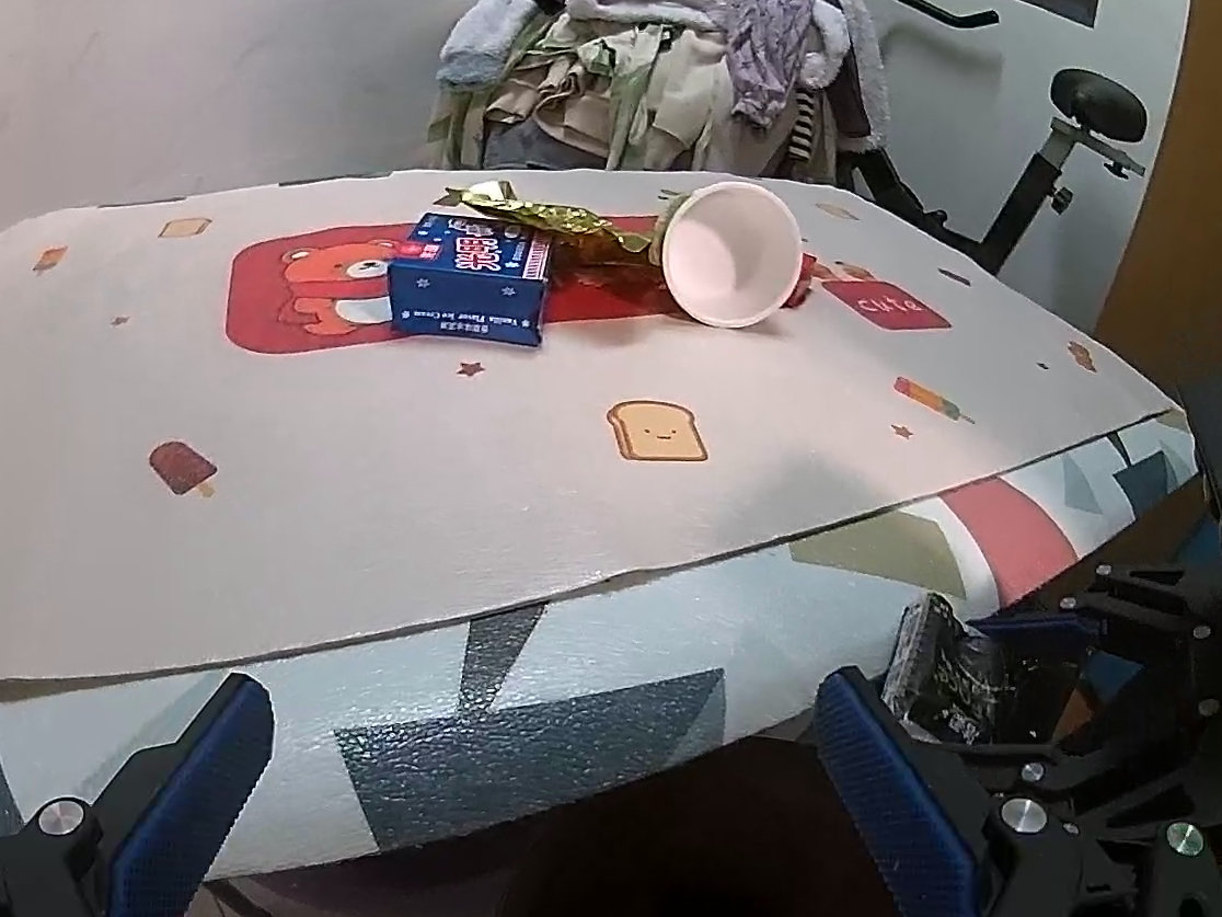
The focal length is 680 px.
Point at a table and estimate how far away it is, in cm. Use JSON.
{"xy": [347, 520], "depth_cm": 23.6}
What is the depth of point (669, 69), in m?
0.844
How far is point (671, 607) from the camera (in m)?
0.222
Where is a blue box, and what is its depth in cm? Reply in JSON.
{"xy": [472, 279], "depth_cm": 32.2}
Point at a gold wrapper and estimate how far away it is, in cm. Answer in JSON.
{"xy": [543, 215], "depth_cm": 34.9}
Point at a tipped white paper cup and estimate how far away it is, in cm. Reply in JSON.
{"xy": [729, 253], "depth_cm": 39.4}
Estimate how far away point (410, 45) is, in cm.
106.9
